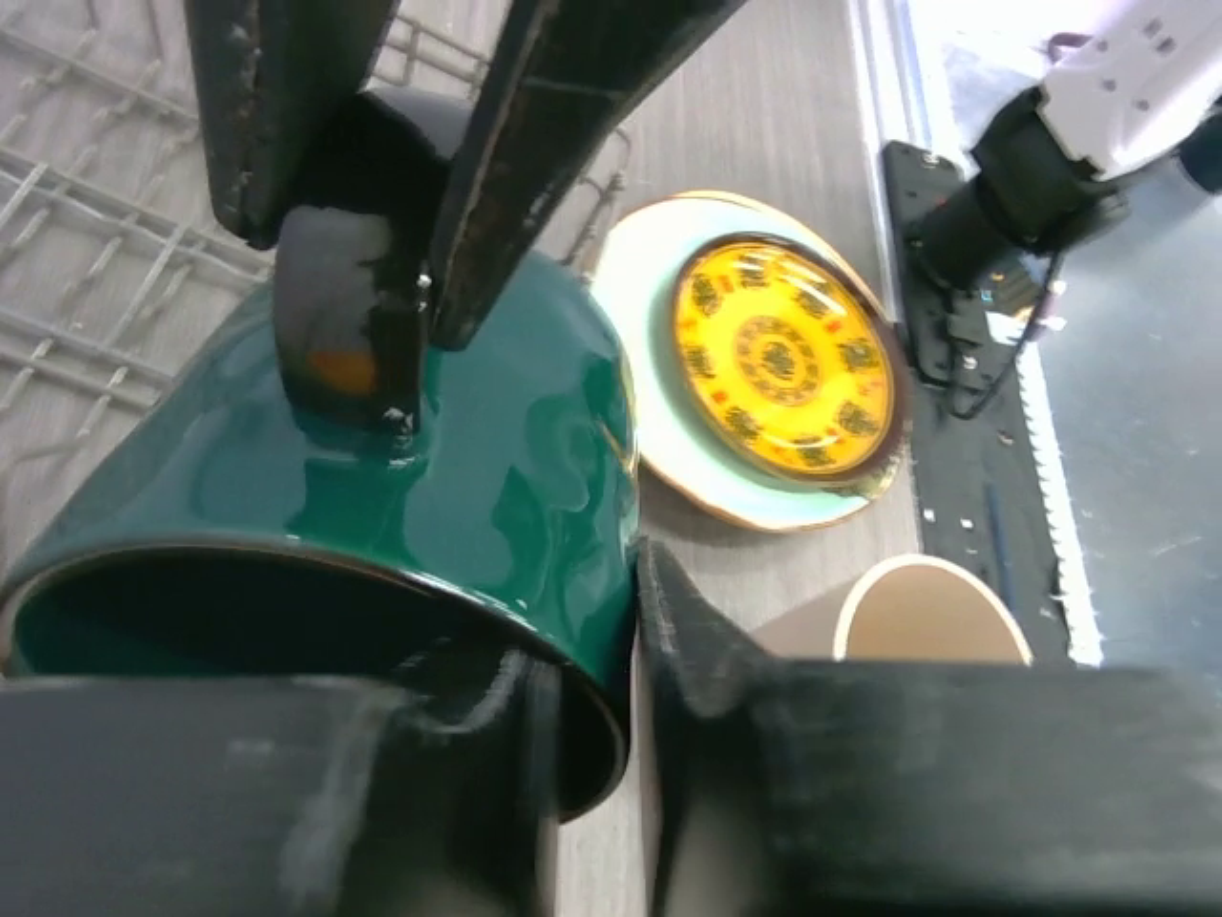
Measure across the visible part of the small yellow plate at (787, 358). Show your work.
Actual size ≈ 15.0 cm
Edge pixels: (703, 245), (870, 471)
Size in pixels = sqrt((870 - 703)^2 + (471 - 245)^2) = 281 px
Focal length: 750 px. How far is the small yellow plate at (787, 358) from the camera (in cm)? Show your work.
Distance from the camera = focal length * actual size / size in pixels = 750 * 15.0 / 281 = 40.0 cm
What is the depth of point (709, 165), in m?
0.482
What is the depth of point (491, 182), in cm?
6.5
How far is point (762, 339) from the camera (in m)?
0.411
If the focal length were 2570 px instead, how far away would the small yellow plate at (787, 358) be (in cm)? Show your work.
Distance from the camera = focal length * actual size / size in pixels = 2570 * 15.0 / 281 = 137.2 cm
